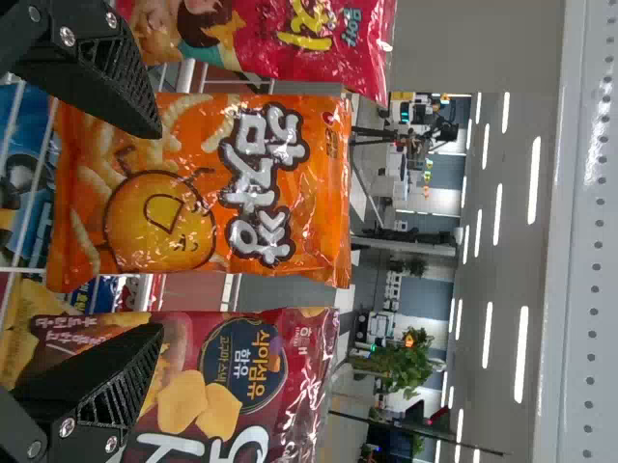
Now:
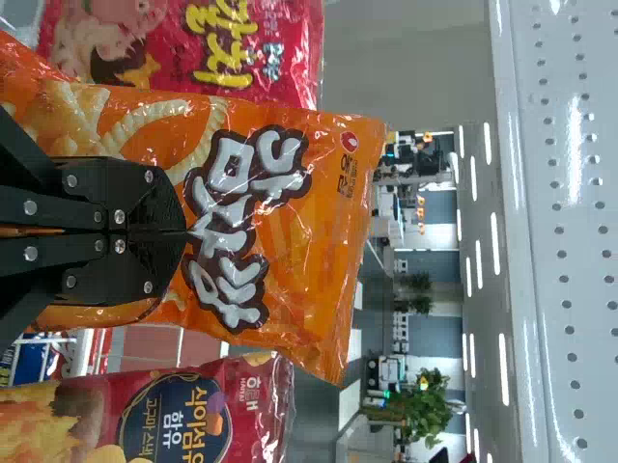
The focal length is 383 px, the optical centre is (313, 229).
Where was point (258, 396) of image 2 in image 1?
[308, 344]
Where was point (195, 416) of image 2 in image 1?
[259, 354]
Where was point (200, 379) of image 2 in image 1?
[263, 324]
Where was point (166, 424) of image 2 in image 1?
[237, 359]
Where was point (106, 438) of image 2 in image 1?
[190, 364]
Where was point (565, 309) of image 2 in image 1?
[598, 293]
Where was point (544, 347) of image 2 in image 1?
[574, 324]
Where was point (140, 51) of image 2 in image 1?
[227, 7]
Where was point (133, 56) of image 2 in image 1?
[220, 11]
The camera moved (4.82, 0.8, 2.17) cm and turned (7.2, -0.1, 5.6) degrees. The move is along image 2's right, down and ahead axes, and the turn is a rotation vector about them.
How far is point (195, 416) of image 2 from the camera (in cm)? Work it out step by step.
Match in image 1: (259, 354)
Lens distortion: small
Without the rotation = (259, 354) rotated by (-7.2, 0.1, -5.6) degrees = (272, 415)
Parallax in x = 272 - 195 = 77 px
Pixels from centre = 272 - 313 = -41 px
Depth = (focal length * move right - pixels from centre * move ahead) / parallax = (383 * 4.82 - (-41) * 2.17) / 77 = (1846.06 - (-88.97)) / 77 = 1935.03 / 77 = 25.1 cm
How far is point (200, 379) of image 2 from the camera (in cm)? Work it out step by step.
Match in image 1: (263, 324)
Lens distortion: small
Without the rotation = (263, 324) rotated by (-7.2, 0.1, -5.6) degrees = (274, 382)
Parallax in x = 274 - 200 = 74 px
Pixels from centre = 274 - 313 = -39 px
Depth = (focal length * move right - pixels from centre * move ahead) / parallax = (383 * 4.82 - (-39) * 2.17) / 74 = (1846.06 - (-84.63)) / 74 = 1930.69 / 74 = 26.1 cm
